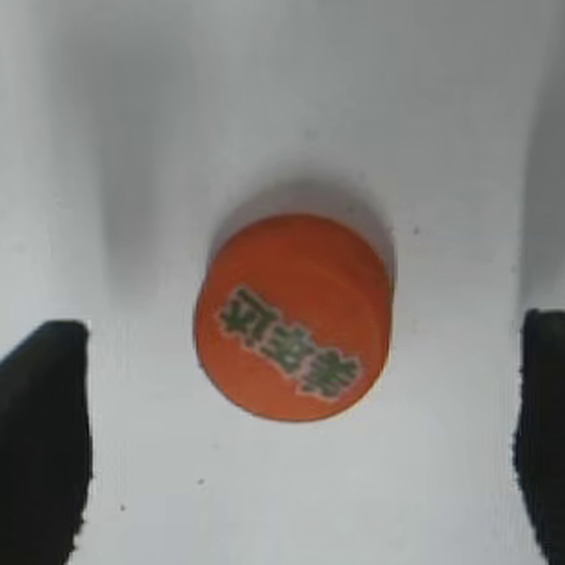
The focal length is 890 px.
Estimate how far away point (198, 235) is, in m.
0.132
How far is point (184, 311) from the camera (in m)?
0.138
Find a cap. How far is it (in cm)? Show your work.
Pixel: (295, 317)
Edges: (284, 419), (303, 213)
Size in the image = sqrt((303 - 284)^2 + (419 - 213)^2) = 207 px
Real size ≈ 3.0 cm
Distance from the camera = focal length * real size / size in the image = 890 * 3.0 / 207 = 12.9 cm
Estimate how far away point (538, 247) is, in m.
0.128
